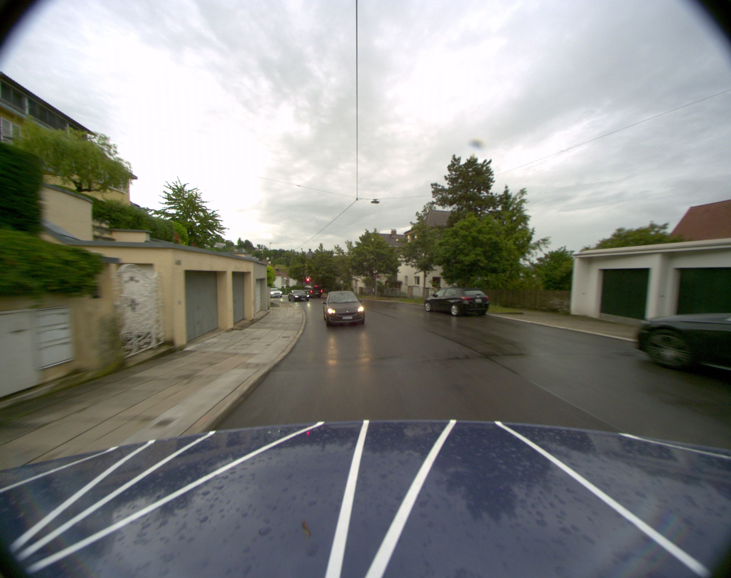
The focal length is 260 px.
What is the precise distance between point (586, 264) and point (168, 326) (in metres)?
17.3

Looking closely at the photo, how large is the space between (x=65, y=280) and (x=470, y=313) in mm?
12706

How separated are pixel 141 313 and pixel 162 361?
3.99ft

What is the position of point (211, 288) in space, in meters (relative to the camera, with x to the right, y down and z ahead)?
(-5.24, -0.12, 8.66)

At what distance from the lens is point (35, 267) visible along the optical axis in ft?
10.9

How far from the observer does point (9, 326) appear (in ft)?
10.6

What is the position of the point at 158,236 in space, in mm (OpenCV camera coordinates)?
(-12009, -3172, 14802)

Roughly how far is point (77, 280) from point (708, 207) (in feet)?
121

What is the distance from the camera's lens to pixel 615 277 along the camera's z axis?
11.9 m

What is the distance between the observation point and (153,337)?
5865 millimetres

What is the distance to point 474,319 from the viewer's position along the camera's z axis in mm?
12499

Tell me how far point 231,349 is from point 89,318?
3.37 m

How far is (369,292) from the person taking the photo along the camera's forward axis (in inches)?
1625

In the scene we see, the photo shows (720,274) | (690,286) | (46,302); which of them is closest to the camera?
(46,302)

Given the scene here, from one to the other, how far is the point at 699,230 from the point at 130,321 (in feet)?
115

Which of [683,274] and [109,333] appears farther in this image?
[683,274]

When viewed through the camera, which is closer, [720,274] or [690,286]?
[720,274]

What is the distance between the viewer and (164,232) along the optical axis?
15396 mm

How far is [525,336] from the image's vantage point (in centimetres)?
845

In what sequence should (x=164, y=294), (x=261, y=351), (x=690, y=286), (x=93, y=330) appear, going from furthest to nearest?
(x=690, y=286) → (x=261, y=351) → (x=164, y=294) → (x=93, y=330)

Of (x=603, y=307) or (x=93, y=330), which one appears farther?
(x=603, y=307)

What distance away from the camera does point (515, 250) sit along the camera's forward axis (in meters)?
19.5

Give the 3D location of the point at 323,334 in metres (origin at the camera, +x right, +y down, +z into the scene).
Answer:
(-1.66, 1.61, 9.84)
